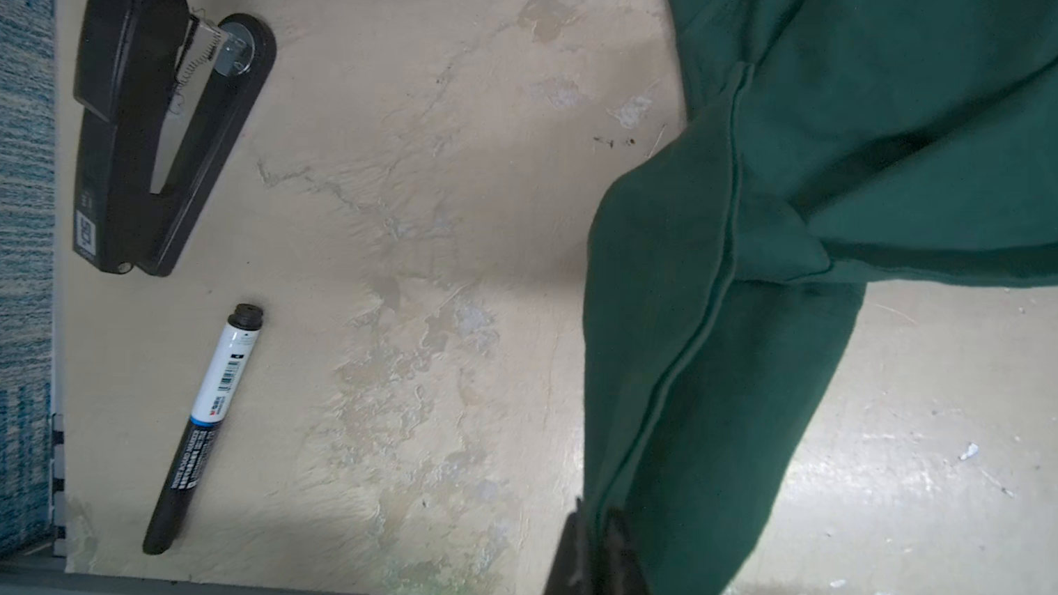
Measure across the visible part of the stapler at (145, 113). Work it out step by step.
Real size ~ 13.9 cm
Opposite edges: (85, 260), (189, 8)
Size in the image = sqrt((189 - 85)**2 + (260 - 8)**2) = 273 px
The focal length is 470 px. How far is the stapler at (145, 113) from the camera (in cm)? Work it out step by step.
Depth = focal length * real size / size in the image = 470 * 13.9 / 273 = 23.9 cm
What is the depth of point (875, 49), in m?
0.204
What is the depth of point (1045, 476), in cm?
21.8
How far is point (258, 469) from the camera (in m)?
0.272
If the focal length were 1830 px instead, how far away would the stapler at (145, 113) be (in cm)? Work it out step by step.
Depth = focal length * real size / size in the image = 1830 * 13.9 / 273 = 93.2 cm
